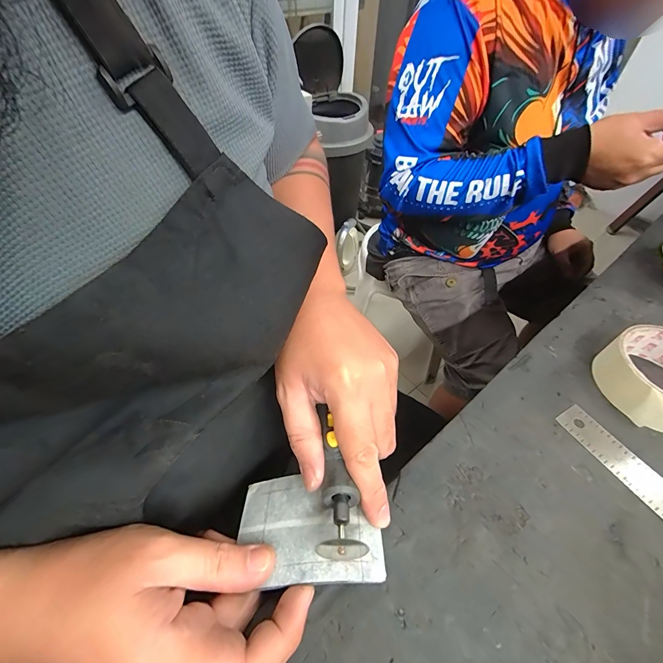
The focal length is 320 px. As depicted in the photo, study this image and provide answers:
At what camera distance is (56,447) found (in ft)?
0.58

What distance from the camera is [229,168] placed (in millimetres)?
193

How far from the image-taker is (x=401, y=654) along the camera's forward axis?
177mm

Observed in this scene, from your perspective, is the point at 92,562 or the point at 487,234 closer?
the point at 92,562

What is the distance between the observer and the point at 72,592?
0.539ft

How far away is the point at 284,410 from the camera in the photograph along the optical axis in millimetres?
228

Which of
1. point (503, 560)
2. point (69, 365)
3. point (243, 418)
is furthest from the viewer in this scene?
point (243, 418)

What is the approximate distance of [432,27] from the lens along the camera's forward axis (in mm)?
410

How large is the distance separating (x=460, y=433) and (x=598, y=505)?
98 millimetres

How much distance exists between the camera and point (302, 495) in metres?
0.23

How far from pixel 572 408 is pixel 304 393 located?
0.23 metres

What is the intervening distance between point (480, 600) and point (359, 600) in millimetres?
72

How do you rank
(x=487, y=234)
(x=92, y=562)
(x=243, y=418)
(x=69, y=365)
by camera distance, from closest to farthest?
1. (x=69, y=365)
2. (x=92, y=562)
3. (x=243, y=418)
4. (x=487, y=234)

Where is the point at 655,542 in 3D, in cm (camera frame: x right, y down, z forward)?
(21.3, 13.9, 21.2)

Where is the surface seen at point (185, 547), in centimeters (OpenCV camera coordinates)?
(-8.6, 12.8, 19.0)

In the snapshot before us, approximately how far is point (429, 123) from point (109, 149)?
0.43 metres

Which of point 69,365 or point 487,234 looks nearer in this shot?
point 69,365

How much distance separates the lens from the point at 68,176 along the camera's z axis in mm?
149

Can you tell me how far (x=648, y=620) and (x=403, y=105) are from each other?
0.57m

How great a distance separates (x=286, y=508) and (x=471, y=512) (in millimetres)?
127

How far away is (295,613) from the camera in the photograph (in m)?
0.17

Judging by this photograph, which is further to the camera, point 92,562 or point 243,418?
point 243,418

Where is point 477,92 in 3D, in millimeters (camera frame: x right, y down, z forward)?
(197, -322, 433)
